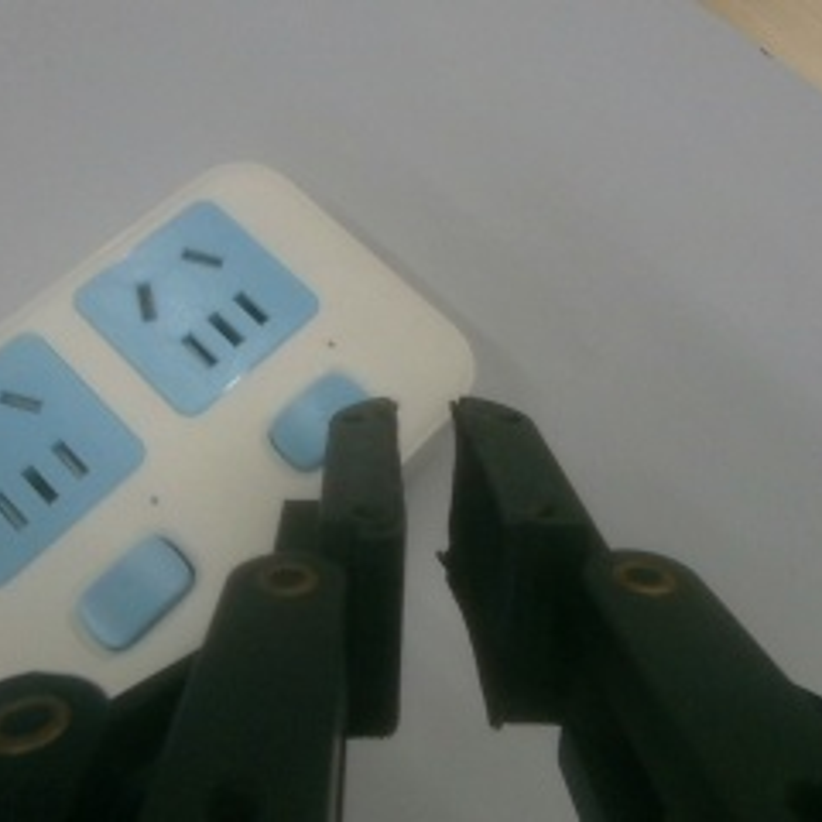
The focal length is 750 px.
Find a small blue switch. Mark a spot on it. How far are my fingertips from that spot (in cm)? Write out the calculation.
Where the fingertips would meet: pixel (417, 454), depth: about 11.2 cm
Small blue switch: pixel (303, 422), depth: about 13.3 cm
Ahead = object depth - fingertip depth = 13.3 - 11.2 = 2.1 cm
Right of the fingertips: about -1.9 cm
Down from the fingertips: about -0.4 cm
Total distance = sqrt(ahead^2 + right^2 + down^2) = sqrt(2.1^2 + (-1.9)^2 + (-0.4)^2) = 2.9 cm
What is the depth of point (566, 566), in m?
0.075
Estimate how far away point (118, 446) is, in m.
0.129
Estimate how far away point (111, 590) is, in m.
0.120
